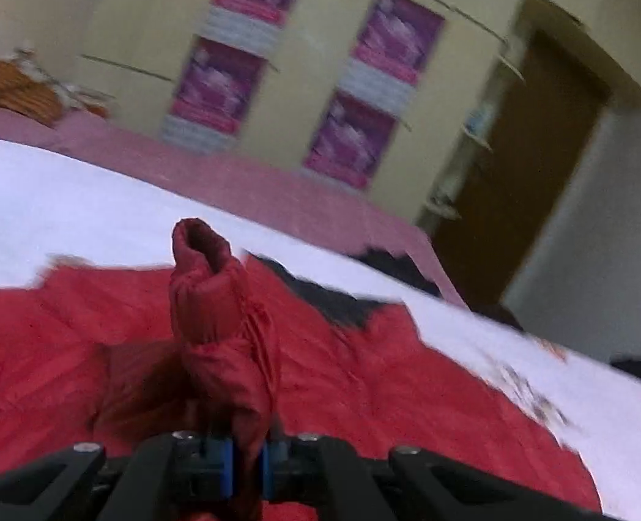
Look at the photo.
Query: Compared with the spot at pixel <602, 328>, is the spot at pixel <376, 7> farther from the camera? Yes or no?
Result: no
Query: Depth of the spot at pixel <353, 132> from the viewer?
Result: approx. 7.8 ft
Query: Depth to the spot at pixel <608, 376>, please.
Result: approx. 2.4 ft
Query: How far is the spot at pixel <522, 213> from where the picture was taken?
Result: approx. 10.3 ft
Query: Need to know the nearer one: the spot at pixel <0, 444> or the spot at pixel <594, 450>.
Result: the spot at pixel <0, 444>
Query: Measure the spot at pixel <376, 7> to the spot at pixel <0, 444>, straight line.
Result: approx. 7.9 ft
Query: The spot at pixel <602, 328> from the spot at pixel <353, 132>, distance?
Result: approx. 6.4 ft
